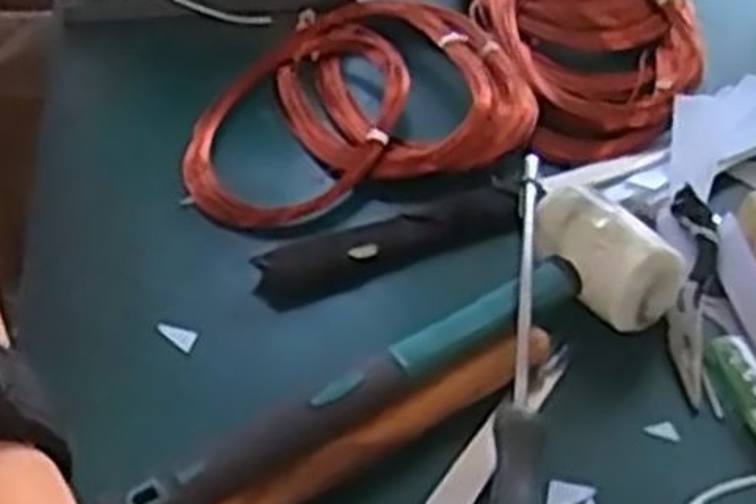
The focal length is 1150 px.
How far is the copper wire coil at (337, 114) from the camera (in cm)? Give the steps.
Edge pixels: (180, 174), (521, 67)
True span ~ 21.1 cm
Span in pixels = sqrt((521 - 180)**2 + (174 - 67)**2) = 357 px
Distance = focal length * true span / span in pixels = 1150 * 21.1 / 357 = 68.0 cm
